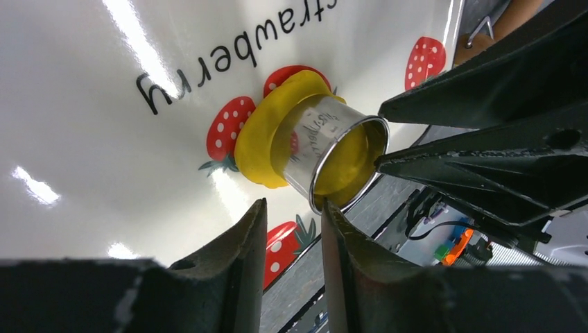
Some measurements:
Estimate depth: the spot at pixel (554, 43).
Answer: 12.5 cm
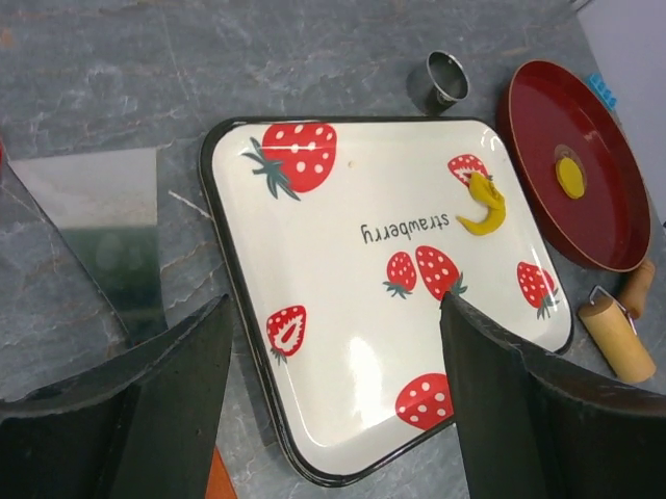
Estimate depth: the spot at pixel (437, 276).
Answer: 40.4 cm
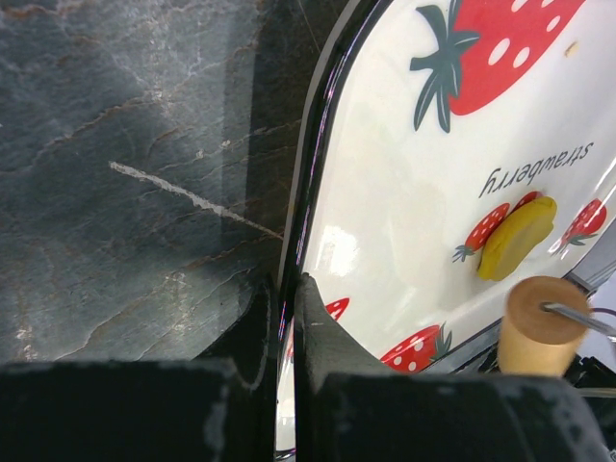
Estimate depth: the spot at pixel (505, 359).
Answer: 25.1 cm
